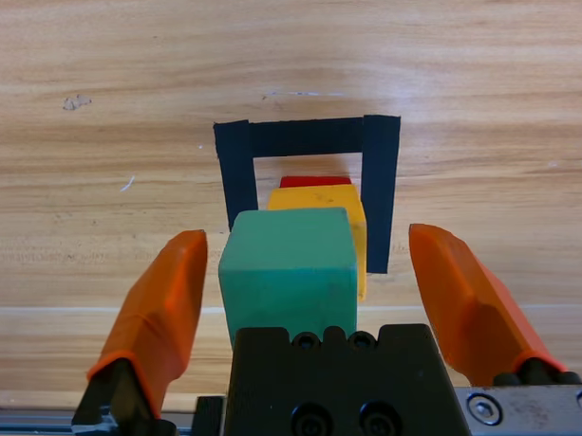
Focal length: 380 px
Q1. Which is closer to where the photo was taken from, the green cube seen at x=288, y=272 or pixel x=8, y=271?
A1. the green cube seen at x=288, y=272

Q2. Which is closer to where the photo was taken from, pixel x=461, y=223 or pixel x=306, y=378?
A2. pixel x=306, y=378

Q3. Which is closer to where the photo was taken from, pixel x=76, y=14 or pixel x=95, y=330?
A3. pixel x=76, y=14

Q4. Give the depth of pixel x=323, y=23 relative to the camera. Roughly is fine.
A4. 184 mm

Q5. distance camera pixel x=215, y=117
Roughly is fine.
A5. 207 mm

